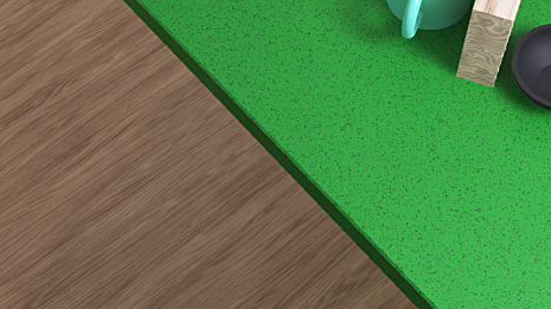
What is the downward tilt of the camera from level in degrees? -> 62
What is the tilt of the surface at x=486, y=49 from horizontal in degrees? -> 90
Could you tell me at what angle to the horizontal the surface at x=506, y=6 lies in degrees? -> 0
